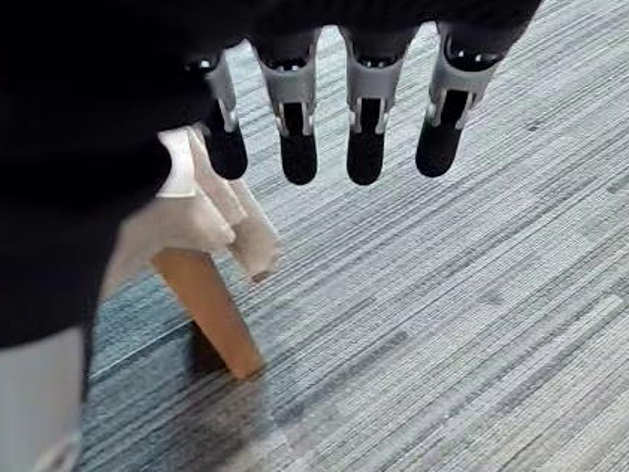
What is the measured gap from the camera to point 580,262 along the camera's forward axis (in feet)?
2.409

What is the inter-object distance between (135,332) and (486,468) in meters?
0.553

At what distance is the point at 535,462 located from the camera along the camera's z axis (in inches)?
22.30

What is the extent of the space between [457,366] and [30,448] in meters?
0.586

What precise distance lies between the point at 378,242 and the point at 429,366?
0.231 metres

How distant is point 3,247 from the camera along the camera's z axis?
0.110 m

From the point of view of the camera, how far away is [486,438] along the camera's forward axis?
1.941 ft

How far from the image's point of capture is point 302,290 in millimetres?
761

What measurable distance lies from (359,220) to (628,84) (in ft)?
2.027

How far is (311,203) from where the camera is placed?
33.49 inches

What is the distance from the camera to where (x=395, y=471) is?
1.910 ft

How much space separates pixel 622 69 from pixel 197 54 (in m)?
1.111

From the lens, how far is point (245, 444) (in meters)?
0.626

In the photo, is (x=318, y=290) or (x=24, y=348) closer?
(x=24, y=348)

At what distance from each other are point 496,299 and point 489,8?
0.684 metres

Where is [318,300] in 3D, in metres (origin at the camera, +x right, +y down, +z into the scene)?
(0.008, 0.105, 0.747)

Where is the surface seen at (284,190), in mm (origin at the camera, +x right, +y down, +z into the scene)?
(-53, -82, 873)

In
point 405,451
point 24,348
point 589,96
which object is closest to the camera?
point 24,348

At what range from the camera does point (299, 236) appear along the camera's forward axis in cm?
81.8

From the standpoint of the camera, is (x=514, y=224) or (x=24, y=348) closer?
(x=24, y=348)

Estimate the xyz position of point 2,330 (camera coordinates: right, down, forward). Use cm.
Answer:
(-8.3, 2.6, 13.2)

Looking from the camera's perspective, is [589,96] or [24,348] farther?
[589,96]

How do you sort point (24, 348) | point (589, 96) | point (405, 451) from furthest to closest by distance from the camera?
point (589, 96)
point (405, 451)
point (24, 348)
